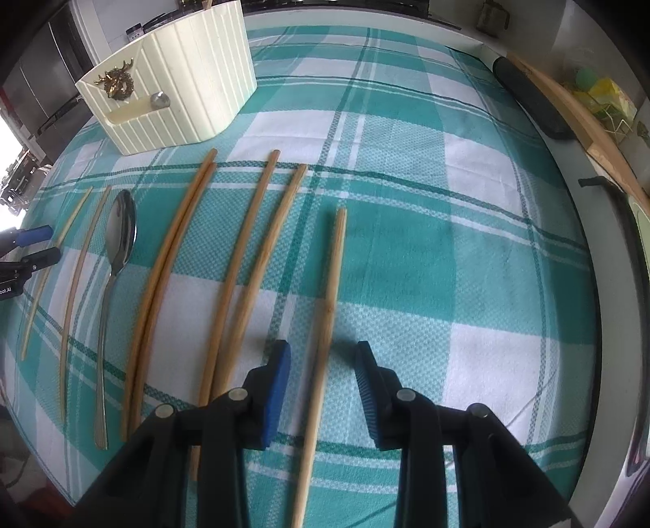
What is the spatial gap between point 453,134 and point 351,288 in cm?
18.9

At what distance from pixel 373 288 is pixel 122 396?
0.595ft

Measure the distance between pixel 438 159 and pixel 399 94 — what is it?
0.115 m

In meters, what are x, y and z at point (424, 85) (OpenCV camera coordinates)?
(0.131, -0.249, 0.223)

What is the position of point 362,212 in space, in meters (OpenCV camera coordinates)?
(0.027, -0.044, 0.155)

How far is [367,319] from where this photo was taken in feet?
0.433

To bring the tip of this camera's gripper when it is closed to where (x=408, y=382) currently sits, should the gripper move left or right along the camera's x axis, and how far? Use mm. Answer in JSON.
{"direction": "right", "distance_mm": 45}

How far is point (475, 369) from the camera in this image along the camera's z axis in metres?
0.118

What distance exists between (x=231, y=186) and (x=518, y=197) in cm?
24.2

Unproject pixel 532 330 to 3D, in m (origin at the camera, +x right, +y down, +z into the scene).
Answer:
(0.144, 0.034, 0.122)

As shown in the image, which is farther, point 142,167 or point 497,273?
point 142,167

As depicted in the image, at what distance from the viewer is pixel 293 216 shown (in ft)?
0.511

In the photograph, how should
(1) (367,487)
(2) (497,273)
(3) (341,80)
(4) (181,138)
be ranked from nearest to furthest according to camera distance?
1. (1) (367,487)
2. (2) (497,273)
3. (4) (181,138)
4. (3) (341,80)

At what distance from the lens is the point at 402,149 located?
0.176m

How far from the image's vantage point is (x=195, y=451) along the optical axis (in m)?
0.105

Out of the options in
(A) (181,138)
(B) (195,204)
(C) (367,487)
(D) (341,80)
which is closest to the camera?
(C) (367,487)

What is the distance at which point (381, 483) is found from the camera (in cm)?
9.9

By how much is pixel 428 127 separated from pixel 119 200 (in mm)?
276

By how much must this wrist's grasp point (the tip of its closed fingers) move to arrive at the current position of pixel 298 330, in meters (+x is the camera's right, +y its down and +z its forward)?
(-0.013, -0.010, 0.001)

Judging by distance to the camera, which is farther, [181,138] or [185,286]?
[181,138]

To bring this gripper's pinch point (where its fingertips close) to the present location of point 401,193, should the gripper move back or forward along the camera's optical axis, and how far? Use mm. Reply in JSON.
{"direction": "forward", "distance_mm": 31}

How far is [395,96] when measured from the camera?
0.683ft

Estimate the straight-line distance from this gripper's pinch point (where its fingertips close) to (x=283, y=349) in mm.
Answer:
27

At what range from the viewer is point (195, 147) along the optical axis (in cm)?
18.8

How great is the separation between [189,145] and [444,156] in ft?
0.763

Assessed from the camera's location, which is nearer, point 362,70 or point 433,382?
point 433,382

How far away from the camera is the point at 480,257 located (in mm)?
142
